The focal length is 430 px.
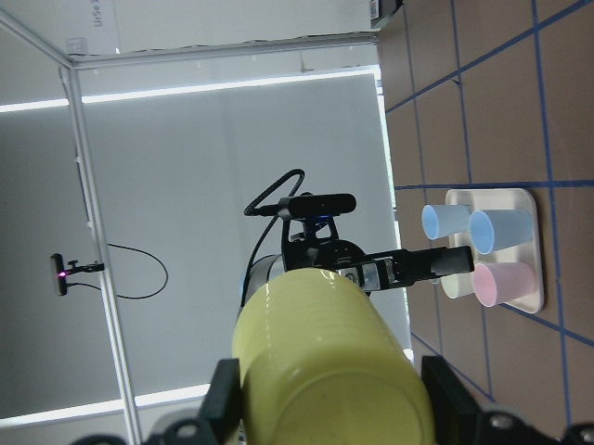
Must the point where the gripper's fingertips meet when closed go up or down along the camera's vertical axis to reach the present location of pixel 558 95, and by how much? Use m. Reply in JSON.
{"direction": "up", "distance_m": 0.246}

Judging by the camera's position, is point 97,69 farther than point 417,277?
Yes

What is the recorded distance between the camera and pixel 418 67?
3.548 feet

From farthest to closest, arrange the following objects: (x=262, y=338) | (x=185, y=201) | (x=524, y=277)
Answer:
(x=185, y=201), (x=524, y=277), (x=262, y=338)

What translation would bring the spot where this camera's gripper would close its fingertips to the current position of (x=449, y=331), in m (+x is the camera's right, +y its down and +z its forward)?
(0.380, 0.226, 0.962)

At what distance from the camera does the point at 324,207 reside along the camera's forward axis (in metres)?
0.466

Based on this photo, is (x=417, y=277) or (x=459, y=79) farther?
(x=459, y=79)

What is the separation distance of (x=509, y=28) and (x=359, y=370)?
2.564ft

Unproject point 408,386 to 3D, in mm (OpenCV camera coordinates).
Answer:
(31, 46, 121)

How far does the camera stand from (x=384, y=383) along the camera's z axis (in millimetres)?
119

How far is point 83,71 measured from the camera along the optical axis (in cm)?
130.1

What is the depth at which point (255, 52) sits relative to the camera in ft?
4.409

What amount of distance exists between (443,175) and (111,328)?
3.498ft

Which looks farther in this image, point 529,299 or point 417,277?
point 529,299

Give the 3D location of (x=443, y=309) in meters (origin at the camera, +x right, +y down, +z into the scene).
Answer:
(0.380, 0.229, 1.139)

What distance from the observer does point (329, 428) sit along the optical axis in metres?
0.119

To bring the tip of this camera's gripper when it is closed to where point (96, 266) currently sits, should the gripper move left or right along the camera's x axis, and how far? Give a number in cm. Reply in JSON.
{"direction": "left", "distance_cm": 61.7}

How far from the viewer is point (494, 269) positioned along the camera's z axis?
738 millimetres

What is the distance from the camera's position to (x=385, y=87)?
52.36 inches

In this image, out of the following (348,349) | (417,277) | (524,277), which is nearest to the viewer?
(348,349)

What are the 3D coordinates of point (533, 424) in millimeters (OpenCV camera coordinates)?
(444, 382, 813)

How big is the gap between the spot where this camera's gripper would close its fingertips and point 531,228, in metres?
0.679

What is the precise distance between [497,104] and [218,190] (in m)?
1.885

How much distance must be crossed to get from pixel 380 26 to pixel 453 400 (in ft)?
4.428

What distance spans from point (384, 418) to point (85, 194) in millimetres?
1349

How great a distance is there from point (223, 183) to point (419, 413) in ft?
7.934

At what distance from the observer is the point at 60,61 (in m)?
1.186
